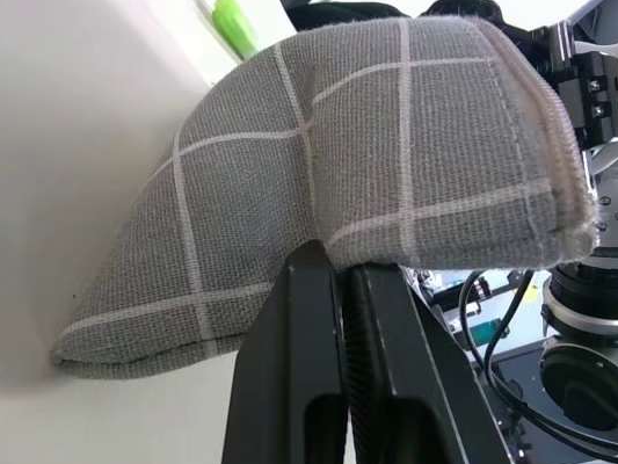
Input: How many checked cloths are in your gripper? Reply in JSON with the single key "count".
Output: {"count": 1}
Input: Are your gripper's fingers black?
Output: Yes, your gripper's fingers are black.
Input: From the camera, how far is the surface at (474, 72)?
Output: ~10.5 centimeters.
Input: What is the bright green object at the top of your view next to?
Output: It is next to the grey cloth with white lines.
